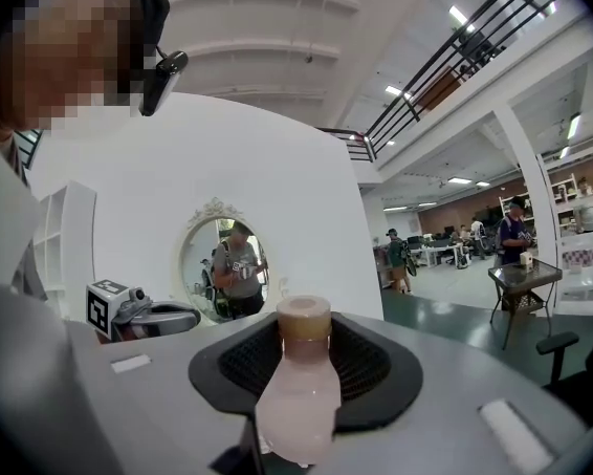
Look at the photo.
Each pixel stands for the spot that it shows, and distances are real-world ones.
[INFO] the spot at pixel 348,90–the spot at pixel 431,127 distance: 3.0 meters.
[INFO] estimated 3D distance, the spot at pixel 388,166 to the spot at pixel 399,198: 2.9 meters.
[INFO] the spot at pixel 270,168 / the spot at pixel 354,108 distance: 6.2 meters.
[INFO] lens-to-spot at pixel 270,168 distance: 1.0 meters.
